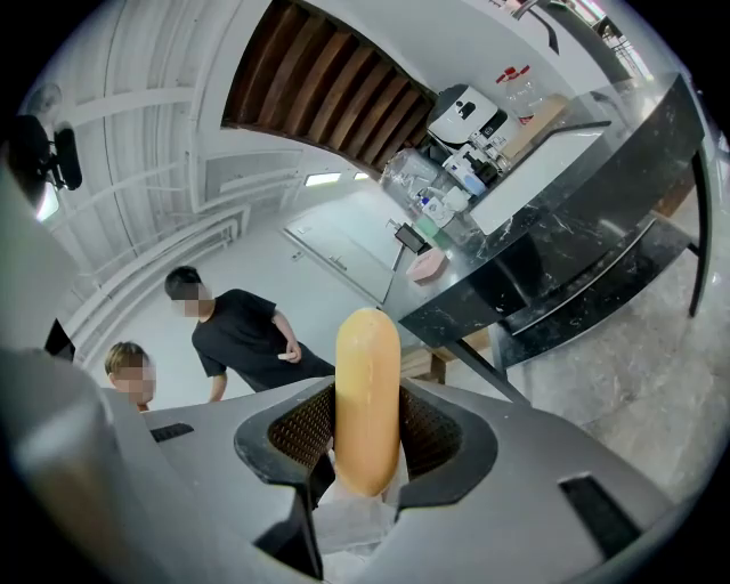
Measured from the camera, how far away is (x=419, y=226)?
0.68 meters

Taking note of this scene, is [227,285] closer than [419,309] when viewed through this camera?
No

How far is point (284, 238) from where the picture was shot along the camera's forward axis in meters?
2.33

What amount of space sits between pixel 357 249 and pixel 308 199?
4.917 ft

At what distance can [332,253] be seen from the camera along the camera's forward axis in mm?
2698

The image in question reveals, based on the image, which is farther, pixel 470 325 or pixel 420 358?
pixel 420 358

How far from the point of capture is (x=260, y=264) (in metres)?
1.93

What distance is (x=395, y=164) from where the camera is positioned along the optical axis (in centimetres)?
135.8

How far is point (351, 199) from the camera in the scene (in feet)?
13.57

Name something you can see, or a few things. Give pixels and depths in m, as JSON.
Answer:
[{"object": "pink soap dish", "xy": [428, 267], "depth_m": 0.449}]

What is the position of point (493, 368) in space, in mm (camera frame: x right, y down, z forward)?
(431, 259, 474)

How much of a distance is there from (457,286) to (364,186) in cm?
570.0

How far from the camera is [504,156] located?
0.40 metres

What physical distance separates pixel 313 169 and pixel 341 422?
3.59 meters

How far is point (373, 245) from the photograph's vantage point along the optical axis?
3.48 m

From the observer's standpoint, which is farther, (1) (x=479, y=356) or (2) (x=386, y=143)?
(2) (x=386, y=143)

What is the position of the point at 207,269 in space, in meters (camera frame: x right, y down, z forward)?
(-1.743, -0.247, 1.506)

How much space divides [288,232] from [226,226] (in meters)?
0.94
